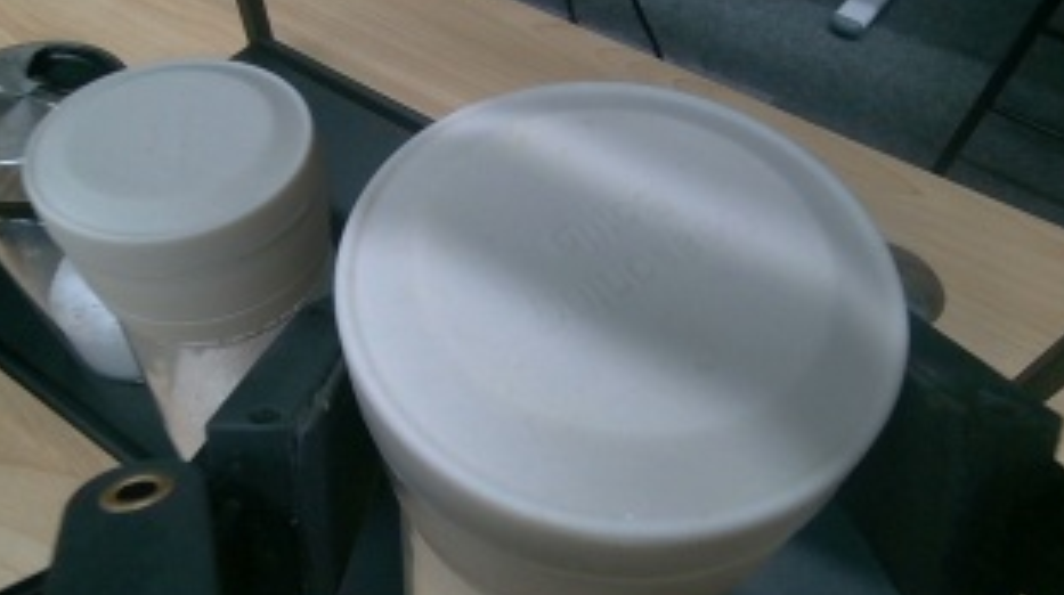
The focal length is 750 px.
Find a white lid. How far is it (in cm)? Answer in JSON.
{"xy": [172, 172], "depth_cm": 14.6}
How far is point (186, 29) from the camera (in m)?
0.41
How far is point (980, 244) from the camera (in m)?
0.35
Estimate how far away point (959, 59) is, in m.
1.57
